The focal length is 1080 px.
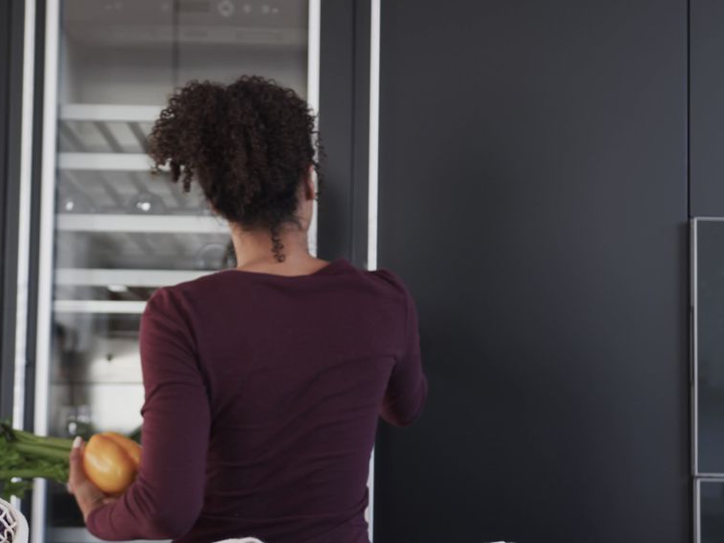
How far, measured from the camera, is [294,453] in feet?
4.42

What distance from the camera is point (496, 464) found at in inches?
95.0

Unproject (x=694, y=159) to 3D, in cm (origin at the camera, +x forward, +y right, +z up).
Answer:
(243, 75, 25)

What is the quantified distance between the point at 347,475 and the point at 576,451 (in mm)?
1152

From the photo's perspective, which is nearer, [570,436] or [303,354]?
[303,354]

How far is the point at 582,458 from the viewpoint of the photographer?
241 centimetres

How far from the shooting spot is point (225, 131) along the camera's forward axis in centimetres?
140

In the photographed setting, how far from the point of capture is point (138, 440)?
1.81 metres

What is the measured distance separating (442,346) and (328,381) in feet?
3.55

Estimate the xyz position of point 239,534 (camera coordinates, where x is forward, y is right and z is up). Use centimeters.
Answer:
(136, -15, -33)

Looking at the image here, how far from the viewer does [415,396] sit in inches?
61.9

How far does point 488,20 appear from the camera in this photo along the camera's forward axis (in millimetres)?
2463

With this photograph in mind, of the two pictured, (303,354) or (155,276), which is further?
(155,276)

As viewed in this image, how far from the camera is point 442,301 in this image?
242 cm

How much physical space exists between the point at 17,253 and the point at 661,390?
4.83 ft

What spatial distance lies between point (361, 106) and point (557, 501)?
990mm

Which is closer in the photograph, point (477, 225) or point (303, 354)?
point (303, 354)

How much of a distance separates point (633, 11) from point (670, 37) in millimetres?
103

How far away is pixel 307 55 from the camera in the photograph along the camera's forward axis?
2.52 metres

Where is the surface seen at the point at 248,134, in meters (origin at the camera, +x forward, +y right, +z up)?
(1.40, -0.15, 0.18)

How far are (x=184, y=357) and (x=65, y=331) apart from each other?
50.6 inches
